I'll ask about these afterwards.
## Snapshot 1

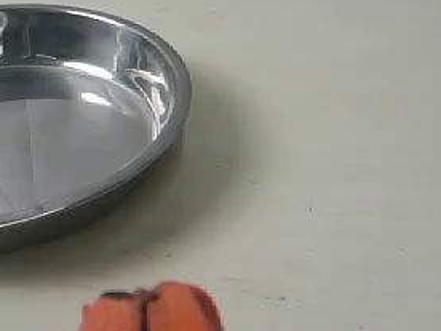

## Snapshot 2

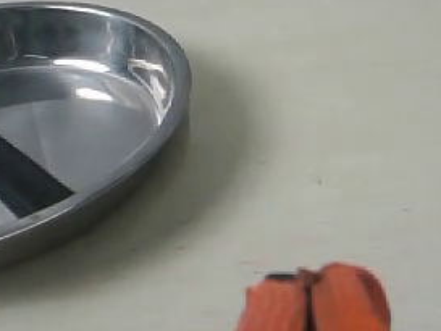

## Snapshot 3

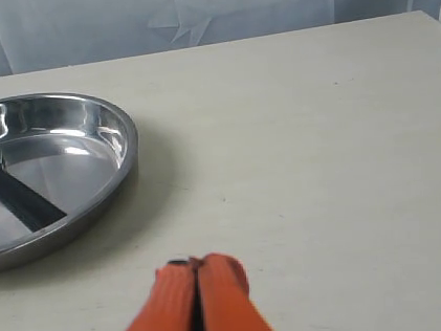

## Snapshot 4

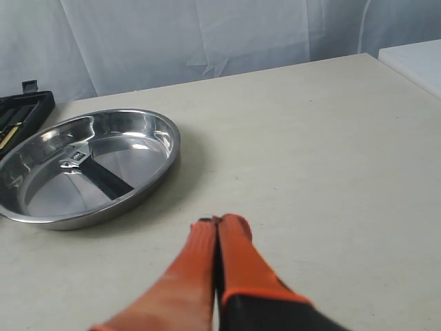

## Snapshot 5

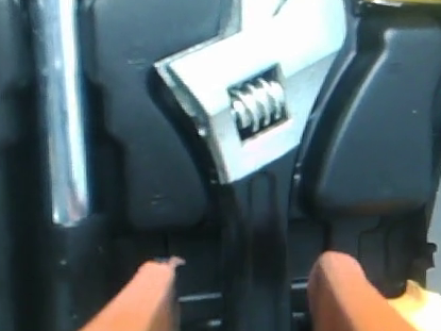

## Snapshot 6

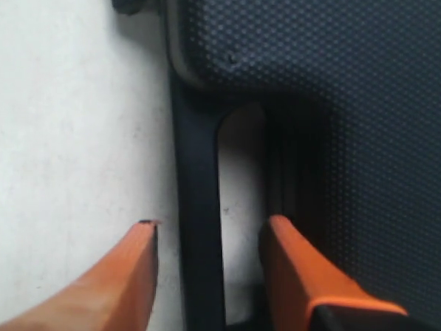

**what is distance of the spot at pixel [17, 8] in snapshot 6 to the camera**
Approximately 0.122m.

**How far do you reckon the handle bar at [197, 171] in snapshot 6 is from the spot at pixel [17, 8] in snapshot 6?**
About 0.083m.

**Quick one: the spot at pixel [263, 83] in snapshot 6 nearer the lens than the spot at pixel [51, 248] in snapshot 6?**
yes

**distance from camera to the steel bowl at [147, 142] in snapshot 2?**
I'd say 0.401m.

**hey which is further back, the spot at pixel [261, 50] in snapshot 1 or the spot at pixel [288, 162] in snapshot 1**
The spot at pixel [261, 50] in snapshot 1 is the more distant one.

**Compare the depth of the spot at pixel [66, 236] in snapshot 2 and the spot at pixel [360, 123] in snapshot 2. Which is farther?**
The spot at pixel [360, 123] in snapshot 2 is more distant.

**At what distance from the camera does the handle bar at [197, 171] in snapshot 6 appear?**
0.116m.

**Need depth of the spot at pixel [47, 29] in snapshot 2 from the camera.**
I'd say 0.533m.

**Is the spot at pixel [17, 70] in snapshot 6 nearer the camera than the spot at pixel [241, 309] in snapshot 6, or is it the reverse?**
The nearer one is the spot at pixel [17, 70] in snapshot 6.

